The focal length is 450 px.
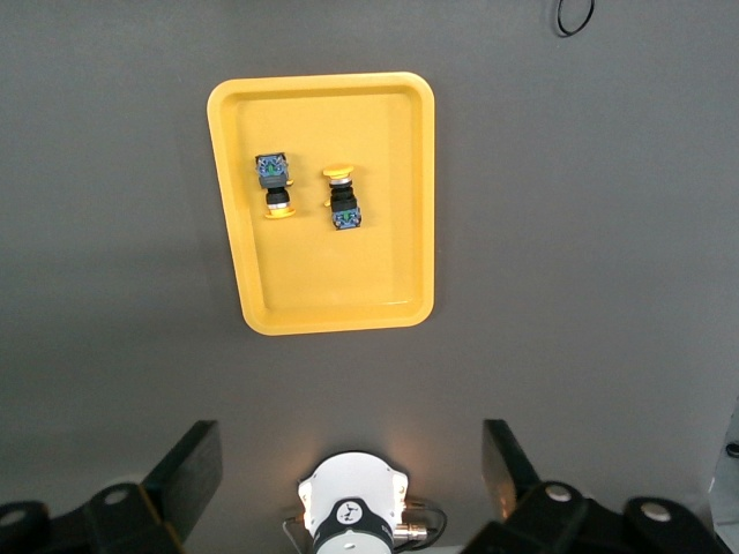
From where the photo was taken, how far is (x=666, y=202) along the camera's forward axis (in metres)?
0.61

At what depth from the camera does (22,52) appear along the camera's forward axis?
0.51 metres

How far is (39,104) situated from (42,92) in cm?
1.4

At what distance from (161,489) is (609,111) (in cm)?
63.3

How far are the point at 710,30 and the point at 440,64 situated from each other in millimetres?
327

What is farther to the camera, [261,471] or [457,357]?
[261,471]

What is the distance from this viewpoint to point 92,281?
617 millimetres

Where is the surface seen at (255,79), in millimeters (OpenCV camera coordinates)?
(-133, -227, 506)

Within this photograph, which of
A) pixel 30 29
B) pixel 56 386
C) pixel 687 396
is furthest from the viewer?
pixel 687 396

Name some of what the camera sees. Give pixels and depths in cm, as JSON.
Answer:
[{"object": "yellow tray", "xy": [335, 321], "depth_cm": 63.7}]

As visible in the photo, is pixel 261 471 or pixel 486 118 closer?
pixel 486 118

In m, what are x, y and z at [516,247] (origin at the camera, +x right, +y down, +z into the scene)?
(0.203, -0.044, 0.629)

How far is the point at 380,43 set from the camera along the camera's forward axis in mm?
523

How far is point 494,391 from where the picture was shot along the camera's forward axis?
0.72 m

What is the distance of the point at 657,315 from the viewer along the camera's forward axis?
682 mm

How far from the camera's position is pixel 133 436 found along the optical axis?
723 mm

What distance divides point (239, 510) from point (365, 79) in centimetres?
74.2

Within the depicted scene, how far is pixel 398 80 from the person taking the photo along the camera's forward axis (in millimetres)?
516
